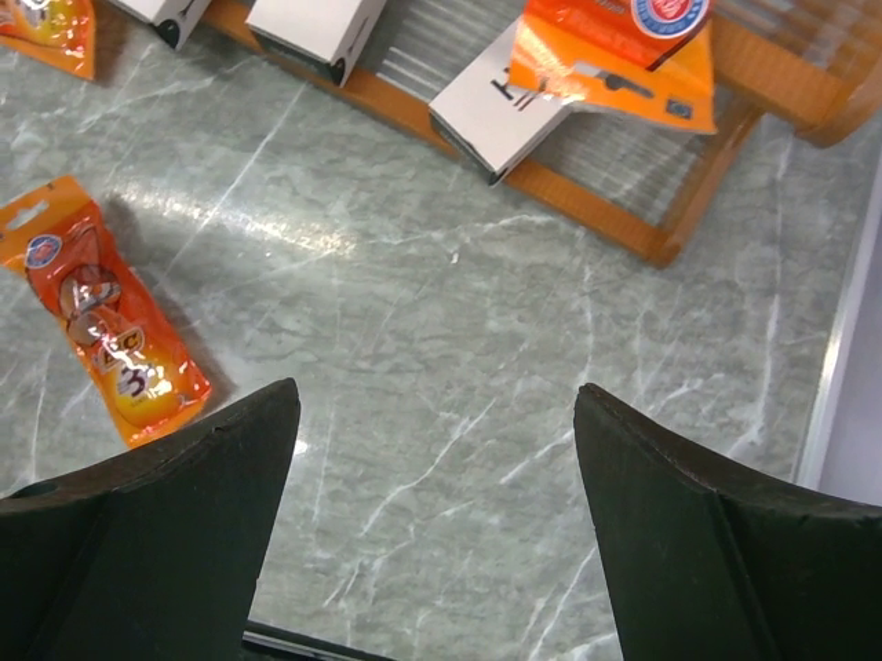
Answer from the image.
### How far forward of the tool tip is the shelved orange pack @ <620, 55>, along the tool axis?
10.8 centimetres

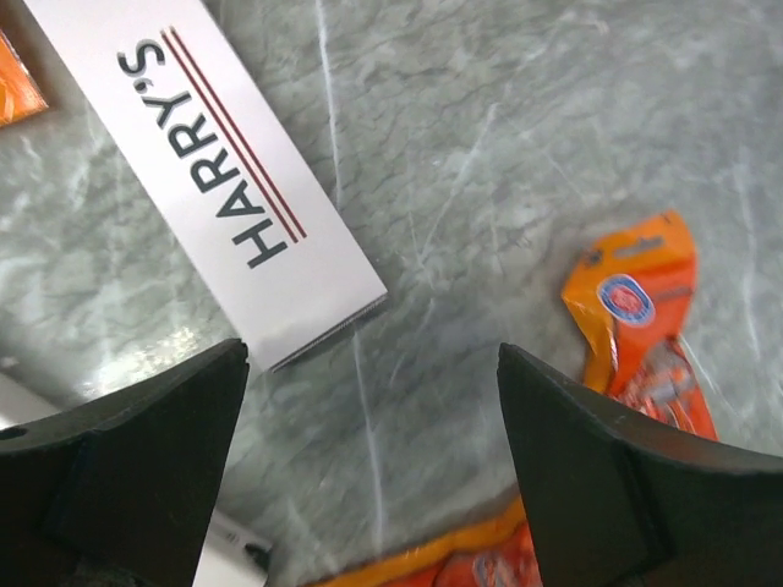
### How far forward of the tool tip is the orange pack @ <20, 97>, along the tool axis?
9.8 centimetres

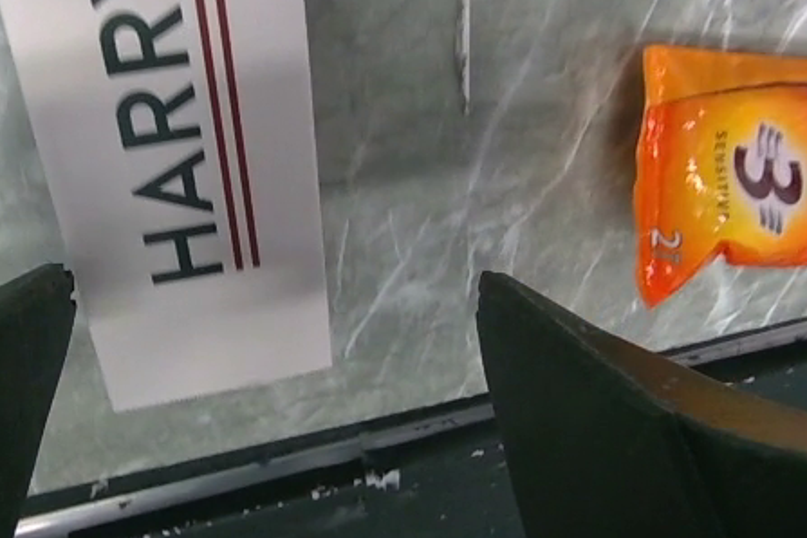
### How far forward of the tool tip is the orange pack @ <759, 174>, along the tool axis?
4.6 centimetres

